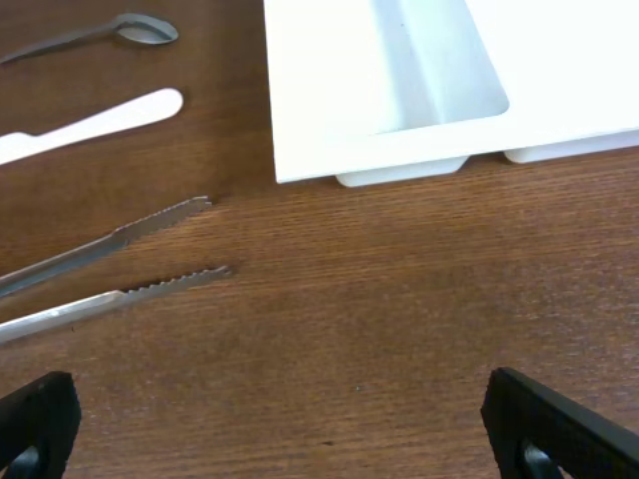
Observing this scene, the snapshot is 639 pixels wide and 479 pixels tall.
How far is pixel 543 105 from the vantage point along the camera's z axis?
0.568 ft

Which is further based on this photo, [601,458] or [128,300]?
[128,300]

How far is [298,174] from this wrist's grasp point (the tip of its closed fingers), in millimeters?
89

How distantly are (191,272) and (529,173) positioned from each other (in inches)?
6.46

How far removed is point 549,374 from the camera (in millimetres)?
168

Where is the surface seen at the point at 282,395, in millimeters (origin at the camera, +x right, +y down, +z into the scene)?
(-15, 62, 171)

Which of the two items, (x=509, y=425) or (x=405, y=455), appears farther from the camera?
(x=405, y=455)

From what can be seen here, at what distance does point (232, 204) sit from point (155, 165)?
54mm

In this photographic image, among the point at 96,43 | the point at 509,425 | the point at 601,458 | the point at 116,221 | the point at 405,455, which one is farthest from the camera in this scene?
the point at 96,43

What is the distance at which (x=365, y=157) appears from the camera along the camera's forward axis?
0.17m

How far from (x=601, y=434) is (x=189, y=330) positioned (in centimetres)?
15.6

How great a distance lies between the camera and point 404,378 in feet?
0.56

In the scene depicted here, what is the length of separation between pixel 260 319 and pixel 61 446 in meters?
0.10

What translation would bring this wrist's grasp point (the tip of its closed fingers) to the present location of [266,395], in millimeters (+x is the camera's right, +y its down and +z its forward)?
(-12, 29, 77)

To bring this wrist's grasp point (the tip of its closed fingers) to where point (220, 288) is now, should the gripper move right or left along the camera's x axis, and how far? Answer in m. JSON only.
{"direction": "left", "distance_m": 0.037}

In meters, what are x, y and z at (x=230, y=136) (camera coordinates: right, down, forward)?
(-0.049, -0.057, 0.236)

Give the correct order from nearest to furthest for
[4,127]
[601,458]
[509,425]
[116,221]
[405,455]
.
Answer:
[601,458]
[509,425]
[405,455]
[116,221]
[4,127]

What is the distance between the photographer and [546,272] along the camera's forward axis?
0.19 metres

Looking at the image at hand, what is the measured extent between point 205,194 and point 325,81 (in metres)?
0.10

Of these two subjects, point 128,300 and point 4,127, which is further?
point 4,127

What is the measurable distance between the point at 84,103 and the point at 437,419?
26.4 centimetres

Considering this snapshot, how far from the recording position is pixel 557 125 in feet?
0.56

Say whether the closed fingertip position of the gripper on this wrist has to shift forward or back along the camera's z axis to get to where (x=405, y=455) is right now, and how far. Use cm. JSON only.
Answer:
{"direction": "forward", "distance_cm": 6.4}

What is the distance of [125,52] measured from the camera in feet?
0.91

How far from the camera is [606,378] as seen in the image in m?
0.17

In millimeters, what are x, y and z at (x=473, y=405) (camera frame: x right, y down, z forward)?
(57, 62, 165)

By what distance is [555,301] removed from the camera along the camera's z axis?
0.591 feet
